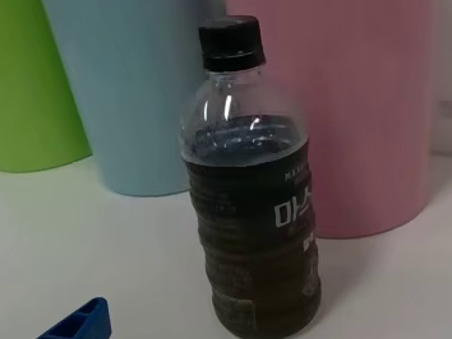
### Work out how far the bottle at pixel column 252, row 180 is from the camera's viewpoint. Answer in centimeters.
24.9 cm.

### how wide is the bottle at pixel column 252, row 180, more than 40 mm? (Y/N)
Y.

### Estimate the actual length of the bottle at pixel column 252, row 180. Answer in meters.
0.184 m.

